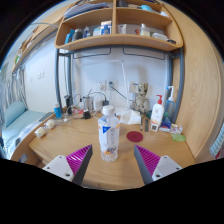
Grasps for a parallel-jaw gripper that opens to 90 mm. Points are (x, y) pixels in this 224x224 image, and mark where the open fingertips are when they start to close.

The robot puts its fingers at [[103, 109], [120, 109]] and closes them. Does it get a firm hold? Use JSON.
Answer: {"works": false, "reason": "misses"}

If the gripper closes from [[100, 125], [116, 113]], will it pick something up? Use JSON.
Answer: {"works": true}

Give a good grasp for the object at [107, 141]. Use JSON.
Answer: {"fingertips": [[96, 122], [120, 115]]}

